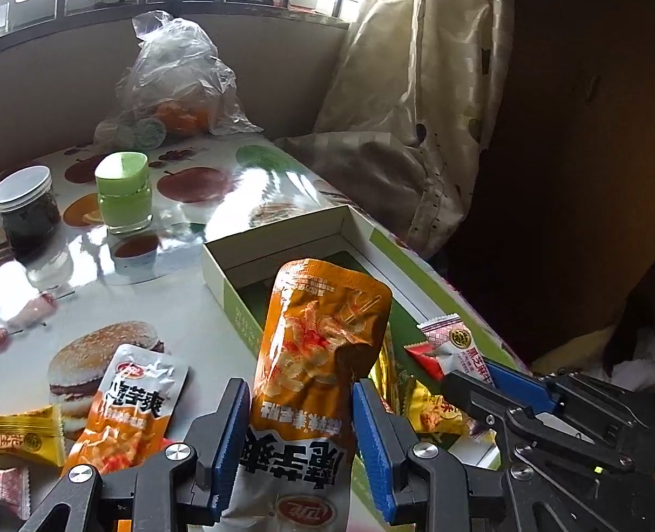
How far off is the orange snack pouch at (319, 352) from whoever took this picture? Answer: Around 12.0 cm.
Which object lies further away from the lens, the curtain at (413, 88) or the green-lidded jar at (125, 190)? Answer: The curtain.
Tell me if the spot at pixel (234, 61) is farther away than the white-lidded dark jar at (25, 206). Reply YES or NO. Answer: YES.
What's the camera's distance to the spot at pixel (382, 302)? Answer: Around 14.2 cm.
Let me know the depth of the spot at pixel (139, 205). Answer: Around 26.3 cm.
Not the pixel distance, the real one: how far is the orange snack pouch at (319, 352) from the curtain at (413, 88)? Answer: Around 58.8 cm.
